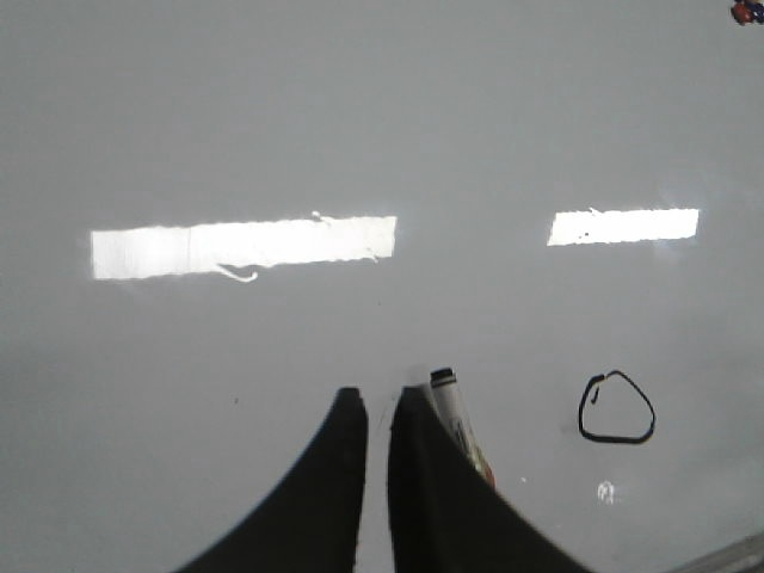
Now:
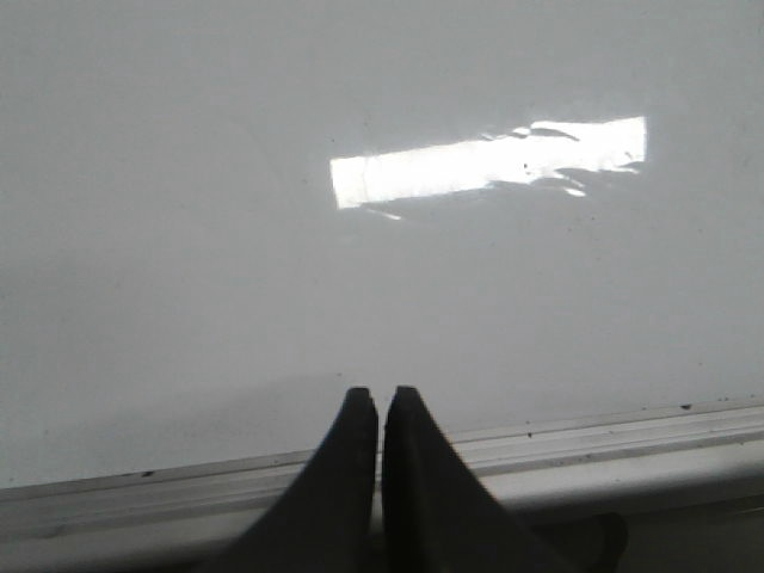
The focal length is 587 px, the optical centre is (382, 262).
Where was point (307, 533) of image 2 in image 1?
on the gripper
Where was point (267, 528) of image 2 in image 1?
on the gripper
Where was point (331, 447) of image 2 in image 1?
on the gripper
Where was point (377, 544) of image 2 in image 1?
on the gripper
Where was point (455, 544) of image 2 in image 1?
on the gripper
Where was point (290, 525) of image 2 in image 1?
on the gripper
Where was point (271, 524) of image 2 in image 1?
on the gripper
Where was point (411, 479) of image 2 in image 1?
on the gripper
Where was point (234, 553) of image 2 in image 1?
on the gripper
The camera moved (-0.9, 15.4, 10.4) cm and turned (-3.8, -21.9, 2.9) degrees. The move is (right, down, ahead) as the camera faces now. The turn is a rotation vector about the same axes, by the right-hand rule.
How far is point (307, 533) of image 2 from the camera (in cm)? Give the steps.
In image 1: it moves with the camera, so can't triangulate
Estimated depth: about 6.7 cm
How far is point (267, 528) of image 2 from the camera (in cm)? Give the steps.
In image 1: it moves with the camera, so can't triangulate
Estimated depth: about 6.8 cm
